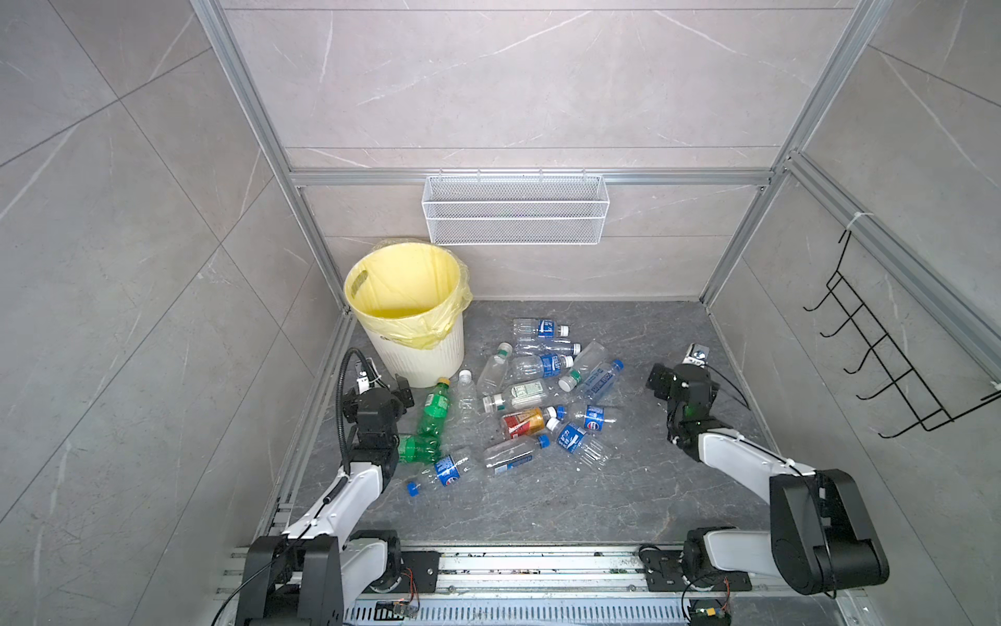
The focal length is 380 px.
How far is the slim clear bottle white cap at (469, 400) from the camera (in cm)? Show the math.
Endpoints: (469, 370), (469, 430)
Real span: about 16.3 cm
Span in the image = 430 - 370 = 60 px
Distance from the camera = focal length * real span / span in the image = 380 * 16.3 / 60 = 103.2 cm
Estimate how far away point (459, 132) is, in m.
0.872
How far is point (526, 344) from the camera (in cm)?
107.6
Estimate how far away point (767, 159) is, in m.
0.926
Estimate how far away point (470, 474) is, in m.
0.861
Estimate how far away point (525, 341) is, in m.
1.074
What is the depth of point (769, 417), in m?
1.009
